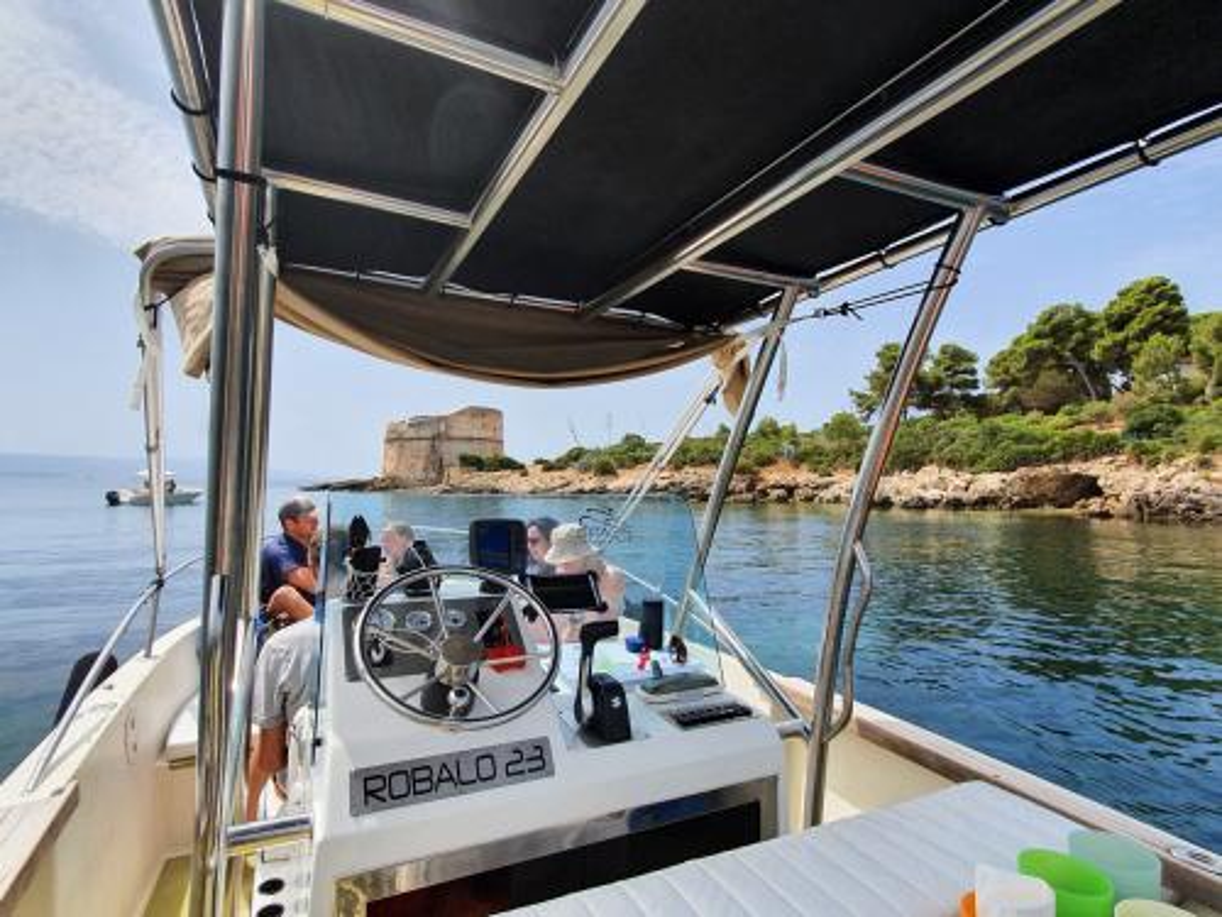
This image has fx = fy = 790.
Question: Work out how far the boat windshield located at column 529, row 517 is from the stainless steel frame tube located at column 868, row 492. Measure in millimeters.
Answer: 925 millimeters

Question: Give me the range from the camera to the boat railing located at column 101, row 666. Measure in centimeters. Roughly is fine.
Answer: 194 centimeters

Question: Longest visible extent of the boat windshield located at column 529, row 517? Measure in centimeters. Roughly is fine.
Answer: 105 centimeters

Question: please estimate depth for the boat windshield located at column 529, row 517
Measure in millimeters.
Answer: 2242 millimeters

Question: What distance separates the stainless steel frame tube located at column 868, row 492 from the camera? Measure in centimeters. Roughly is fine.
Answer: 198 centimeters

